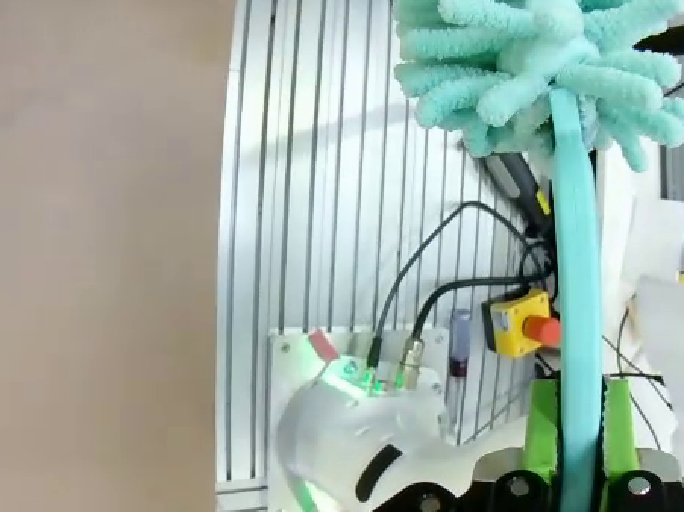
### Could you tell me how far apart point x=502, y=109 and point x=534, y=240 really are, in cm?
About 54.8 cm, straight-line.

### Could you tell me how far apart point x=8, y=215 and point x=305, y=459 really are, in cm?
About 33.5 cm, straight-line.

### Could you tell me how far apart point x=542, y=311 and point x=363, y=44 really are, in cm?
About 35.9 cm, straight-line.

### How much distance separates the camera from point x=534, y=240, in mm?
Point x=534, y=240 sits about 642 mm away.

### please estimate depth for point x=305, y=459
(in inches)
That's 19.2 in.

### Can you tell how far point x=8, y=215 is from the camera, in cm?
33.1 cm, roughly.

